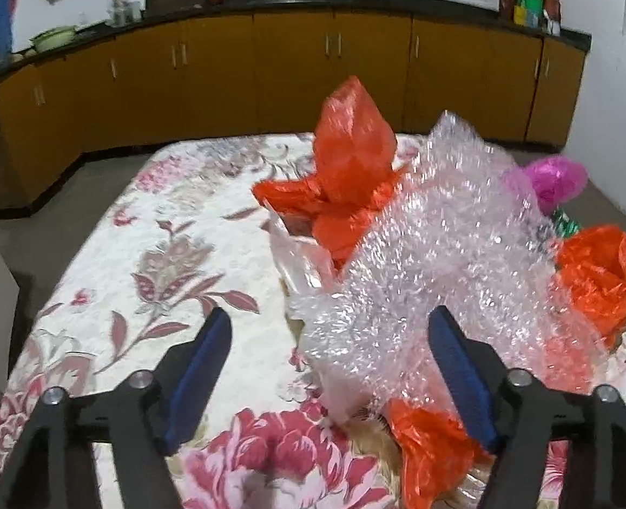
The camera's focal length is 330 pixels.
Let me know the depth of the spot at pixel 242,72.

1.417 metres

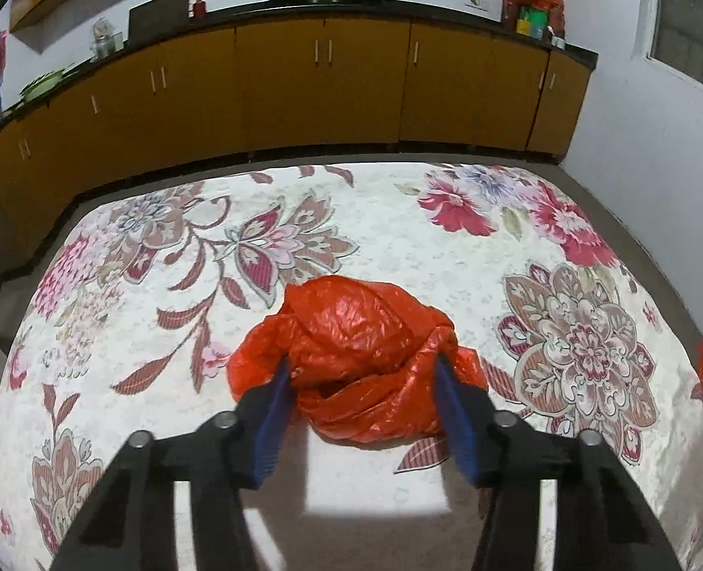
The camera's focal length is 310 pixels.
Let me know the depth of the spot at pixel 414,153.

1.457 metres

